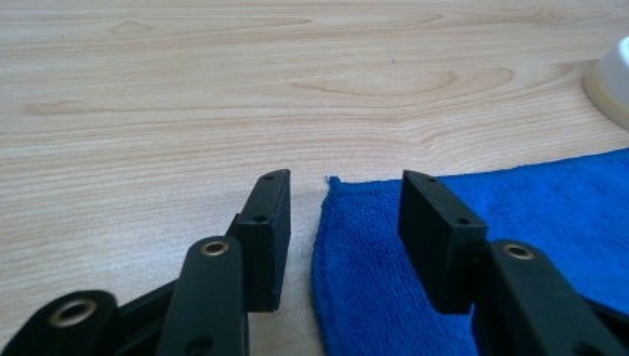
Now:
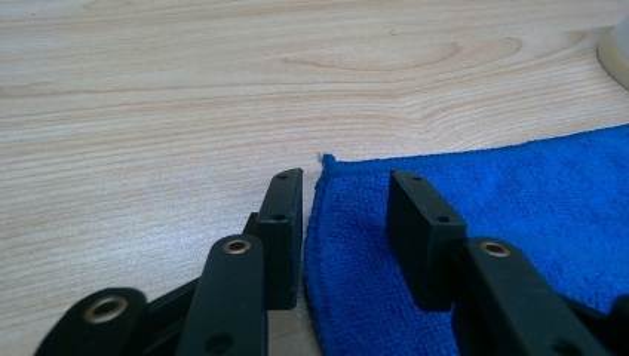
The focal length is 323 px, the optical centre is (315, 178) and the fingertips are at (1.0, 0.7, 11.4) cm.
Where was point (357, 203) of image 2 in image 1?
[359, 220]
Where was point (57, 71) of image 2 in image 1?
[83, 91]
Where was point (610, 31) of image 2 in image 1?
[595, 64]
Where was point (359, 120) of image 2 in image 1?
[363, 143]
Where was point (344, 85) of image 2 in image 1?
[349, 109]
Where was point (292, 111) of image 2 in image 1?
[301, 133]
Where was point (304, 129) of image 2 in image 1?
[312, 150]
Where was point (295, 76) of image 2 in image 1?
[304, 100]
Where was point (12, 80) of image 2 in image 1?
[43, 98]
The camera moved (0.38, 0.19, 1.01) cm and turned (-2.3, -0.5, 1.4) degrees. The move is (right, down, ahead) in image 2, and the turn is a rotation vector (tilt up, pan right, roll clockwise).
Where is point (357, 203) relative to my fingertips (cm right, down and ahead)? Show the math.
Match in image 1: (359, 220)
Lens distortion: small
With the camera's turn undone = (359, 220) rotated by (2.3, 0.5, -1.4) degrees = (363, 206)
Parallax in x = 363 - 357 = 6 px, too small to triangulate
Estimated depth ~ 10.8 cm
Right of the camera = (x - centre x) * depth / focal length = (357 - 315) * 10.8 / 323 = 1.4 cm
Down from the camera = (y - centre y) * depth / focal length = (203 - 178) * 10.8 / 323 = 0.8 cm
From the fingertips = (right, down, depth) - fingertips = (1.4, 0.8, 10.8) - (1.0, 0.7, 11.4) = (0.4, 0.1, -0.6) cm
Is that point where the fingertips would close? yes
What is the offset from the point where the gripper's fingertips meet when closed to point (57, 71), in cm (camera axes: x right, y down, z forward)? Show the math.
Match in image 1: (83, 91)
Lens distortion: small
With the camera's turn undone = (83, 91) rotated by (2.3, 0.5, -1.4) degrees = (82, 83)
Parallax in x = 82 - 57 = 25 px
Pixels from centre = 82 - 315 = -233 px
Depth = (focal length * move right - pixels from centre * move ahead) / parallax = (323 * 0.38 - (-233) * 1.01) / 25 = (122.74 - (-235.33)) / 25 = 358.07 / 25 = 14.3 cm
Right of the camera = (x - centre x) * depth / focal length = (57 - 315) * 14.3 / 323 = -11.4 cm
Down from the camera = (y - centre y) * depth / focal length = (71 - 178) * 14.3 / 323 = -4.7 cm
From the fingertips = (right, down, depth) - fingertips = (-11.4, -4.7, 14.3) - (1.0, 0.7, 11.4) = (-12.4, -5.4, 2.9) cm
Is that point where the fingertips would close? no
